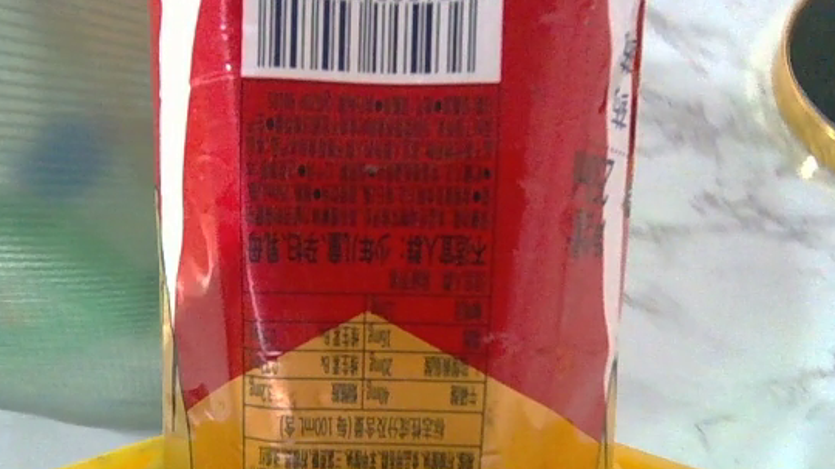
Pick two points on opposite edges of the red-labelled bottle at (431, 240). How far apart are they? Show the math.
Physical size ≈ 4.8 cm
Opposite edges: (160, 240), (627, 240)
Size in the image = 627 − 160 = 467 px
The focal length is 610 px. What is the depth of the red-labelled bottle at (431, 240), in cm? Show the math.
Depth = focal length × physical size ÷ size in the image = 610 × 4.8 ÷ 467 = 6.3 cm
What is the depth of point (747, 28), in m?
0.33
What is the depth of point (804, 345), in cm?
25.1
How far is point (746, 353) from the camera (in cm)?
25.6
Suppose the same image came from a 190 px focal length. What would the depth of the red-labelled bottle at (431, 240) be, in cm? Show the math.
Depth = focal length × physical size ÷ size in the image = 190 × 4.8 ÷ 467 = 2.0 cm
